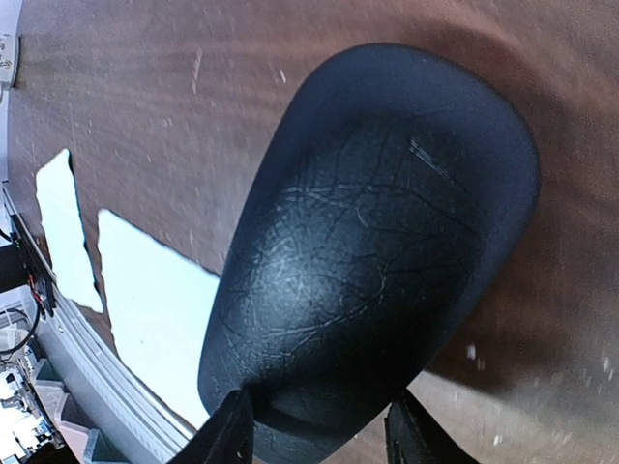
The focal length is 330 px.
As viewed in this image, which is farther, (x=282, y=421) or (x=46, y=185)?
(x=46, y=185)

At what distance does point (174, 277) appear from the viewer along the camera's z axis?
6.28 inches

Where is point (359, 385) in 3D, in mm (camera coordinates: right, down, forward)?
(12, 41, 79)

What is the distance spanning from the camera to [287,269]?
2.96 inches

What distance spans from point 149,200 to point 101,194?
6.3 cm

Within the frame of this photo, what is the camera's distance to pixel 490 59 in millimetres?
72

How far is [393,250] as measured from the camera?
68mm

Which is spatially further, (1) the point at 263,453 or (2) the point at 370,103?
(1) the point at 263,453

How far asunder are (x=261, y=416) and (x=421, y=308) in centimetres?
6.1

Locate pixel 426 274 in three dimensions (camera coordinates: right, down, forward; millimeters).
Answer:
(24, 9, 67)

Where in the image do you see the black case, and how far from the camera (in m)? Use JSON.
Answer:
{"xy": [377, 243], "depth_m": 0.068}

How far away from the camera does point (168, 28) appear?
125 millimetres

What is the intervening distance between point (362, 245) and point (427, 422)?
0.156ft

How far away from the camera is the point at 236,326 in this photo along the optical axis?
85 mm

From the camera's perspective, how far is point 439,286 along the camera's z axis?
0.222 ft

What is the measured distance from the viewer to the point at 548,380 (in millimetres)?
82

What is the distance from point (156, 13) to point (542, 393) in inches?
9.16

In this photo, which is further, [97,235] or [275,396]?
[97,235]
